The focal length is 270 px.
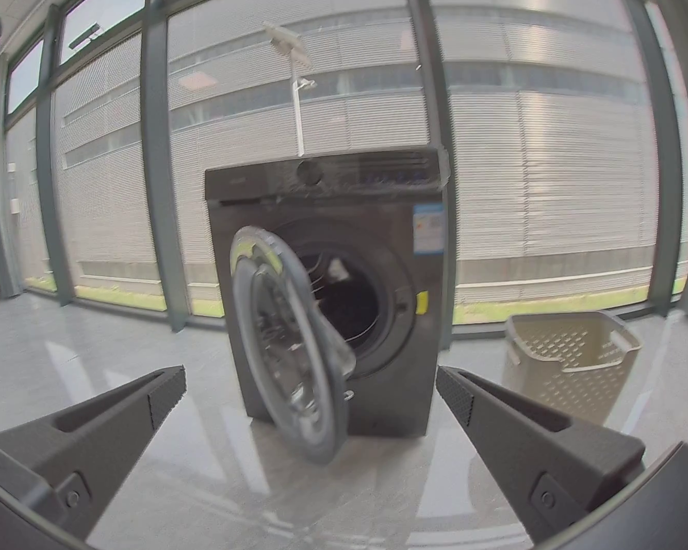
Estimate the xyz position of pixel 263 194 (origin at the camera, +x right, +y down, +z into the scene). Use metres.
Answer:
(-0.185, -0.185, 0.582)

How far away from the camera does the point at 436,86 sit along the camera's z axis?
889mm

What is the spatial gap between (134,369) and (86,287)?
53.56 inches

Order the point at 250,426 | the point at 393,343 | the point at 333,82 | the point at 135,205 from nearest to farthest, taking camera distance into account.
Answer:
the point at 393,343 < the point at 250,426 < the point at 333,82 < the point at 135,205

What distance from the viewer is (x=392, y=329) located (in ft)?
2.194

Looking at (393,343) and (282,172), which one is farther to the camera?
(393,343)

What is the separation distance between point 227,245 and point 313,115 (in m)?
0.833

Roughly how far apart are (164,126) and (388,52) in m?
1.265

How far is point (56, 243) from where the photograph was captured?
1.473 meters

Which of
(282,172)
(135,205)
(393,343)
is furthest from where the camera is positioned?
(135,205)

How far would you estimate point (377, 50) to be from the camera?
0.976 metres

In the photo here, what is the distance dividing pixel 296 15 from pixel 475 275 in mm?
1546

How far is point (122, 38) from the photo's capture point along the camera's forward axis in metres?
0.958

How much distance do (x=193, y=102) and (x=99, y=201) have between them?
1.061m

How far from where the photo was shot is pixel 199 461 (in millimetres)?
667

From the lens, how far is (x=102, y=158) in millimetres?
1285

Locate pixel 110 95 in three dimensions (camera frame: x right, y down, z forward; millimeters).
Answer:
(-1569, -1183, 1134)

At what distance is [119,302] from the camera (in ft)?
5.407

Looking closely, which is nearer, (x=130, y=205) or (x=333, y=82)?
(x=333, y=82)

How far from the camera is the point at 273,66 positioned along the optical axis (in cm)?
104.0

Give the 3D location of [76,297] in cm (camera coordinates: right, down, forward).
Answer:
(-234.4, 29.8, 170.1)

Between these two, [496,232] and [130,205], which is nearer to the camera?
[496,232]

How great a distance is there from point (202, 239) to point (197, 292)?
13.67 inches
